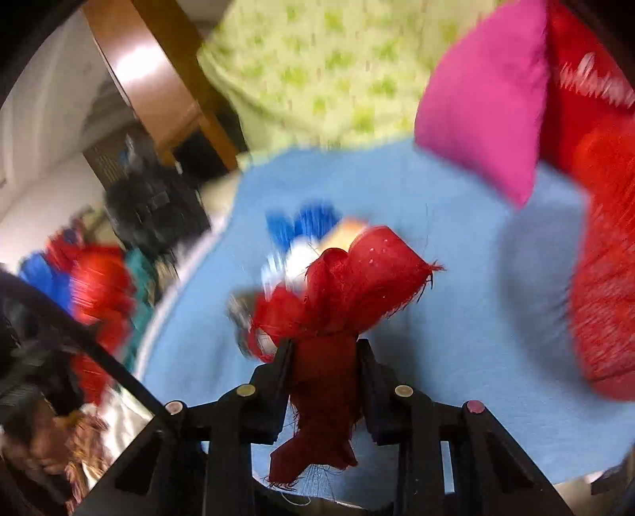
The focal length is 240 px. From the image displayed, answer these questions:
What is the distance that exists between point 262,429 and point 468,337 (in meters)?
0.190

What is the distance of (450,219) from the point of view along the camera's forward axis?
28.7 cm

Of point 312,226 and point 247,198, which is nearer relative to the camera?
point 312,226

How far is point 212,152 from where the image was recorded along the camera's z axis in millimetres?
945

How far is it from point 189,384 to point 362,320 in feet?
1.056

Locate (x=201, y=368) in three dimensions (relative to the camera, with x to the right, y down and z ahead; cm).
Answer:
(-18.1, 13.1, 31.6)

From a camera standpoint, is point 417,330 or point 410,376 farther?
point 417,330

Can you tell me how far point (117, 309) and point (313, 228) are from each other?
0.267 metres

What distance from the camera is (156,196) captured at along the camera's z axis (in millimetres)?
769

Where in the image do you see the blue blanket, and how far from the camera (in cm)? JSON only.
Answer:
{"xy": [457, 302], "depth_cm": 21.2}

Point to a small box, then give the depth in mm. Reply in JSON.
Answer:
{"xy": [345, 234], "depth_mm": 274}

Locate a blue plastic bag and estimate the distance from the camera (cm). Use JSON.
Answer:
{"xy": [306, 222], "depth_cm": 34.2}

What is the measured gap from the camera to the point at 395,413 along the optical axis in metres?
0.071

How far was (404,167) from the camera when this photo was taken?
438 mm

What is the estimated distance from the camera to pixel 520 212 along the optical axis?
0.243 meters

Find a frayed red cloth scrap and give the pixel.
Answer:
[357, 286]

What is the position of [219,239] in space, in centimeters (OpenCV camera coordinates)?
(-28.7, -11.2, 63.5)

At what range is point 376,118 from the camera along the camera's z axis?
0.711 meters

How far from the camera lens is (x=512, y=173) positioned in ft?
0.763

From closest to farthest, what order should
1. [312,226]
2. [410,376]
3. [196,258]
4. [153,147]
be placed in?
[410,376], [312,226], [196,258], [153,147]

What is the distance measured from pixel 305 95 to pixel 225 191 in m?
0.514
